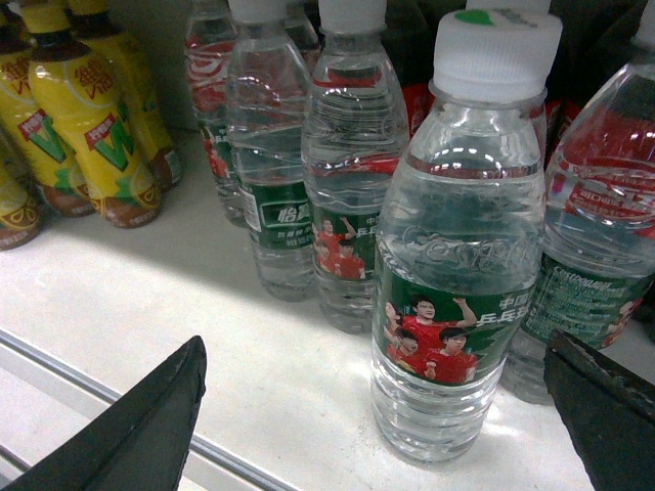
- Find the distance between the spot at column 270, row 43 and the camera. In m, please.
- That's 0.232m.
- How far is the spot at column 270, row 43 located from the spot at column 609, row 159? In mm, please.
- My estimate is 183mm.
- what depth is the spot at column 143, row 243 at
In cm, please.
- Approximately 41.3cm.
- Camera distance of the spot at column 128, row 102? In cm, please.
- 39.5cm.
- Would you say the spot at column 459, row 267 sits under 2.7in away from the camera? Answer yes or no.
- No.
